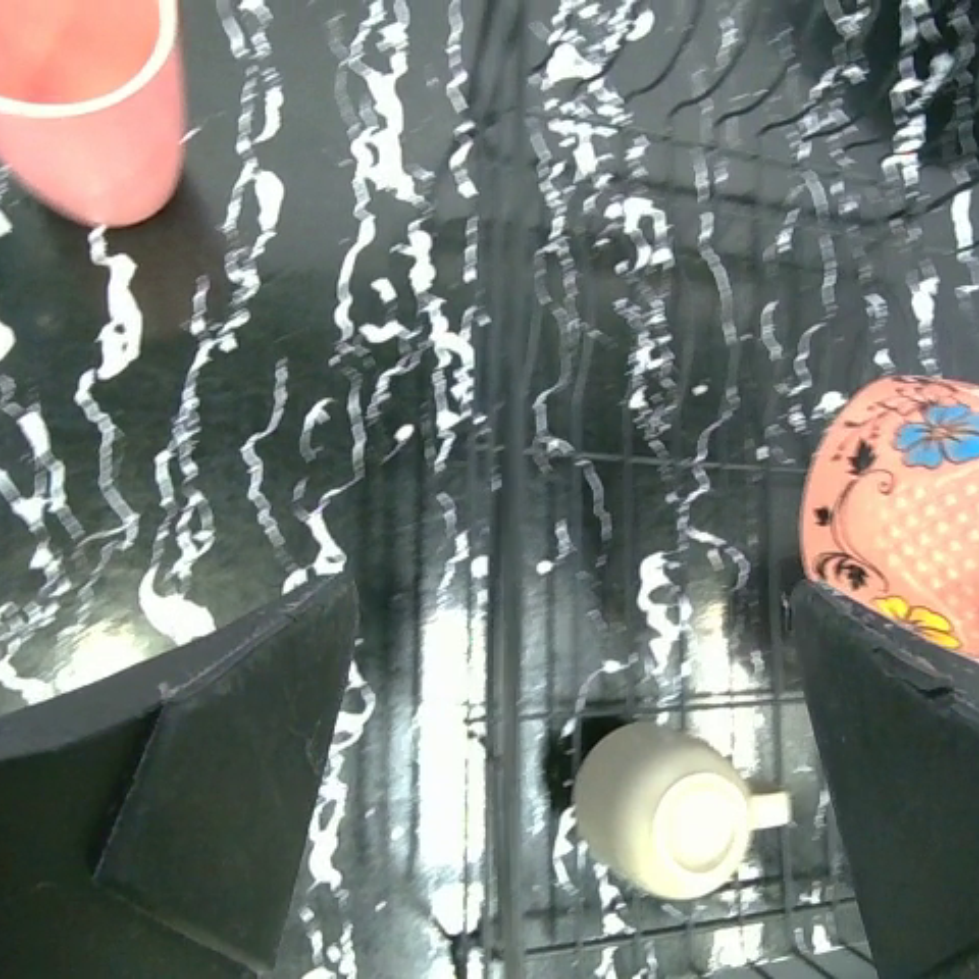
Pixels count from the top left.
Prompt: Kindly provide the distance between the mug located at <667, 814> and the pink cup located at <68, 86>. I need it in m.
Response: 0.373 m

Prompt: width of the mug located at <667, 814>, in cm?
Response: 7.3 cm

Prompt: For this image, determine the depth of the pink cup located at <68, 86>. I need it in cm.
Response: 31.7 cm

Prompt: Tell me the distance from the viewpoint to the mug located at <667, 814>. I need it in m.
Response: 0.300 m

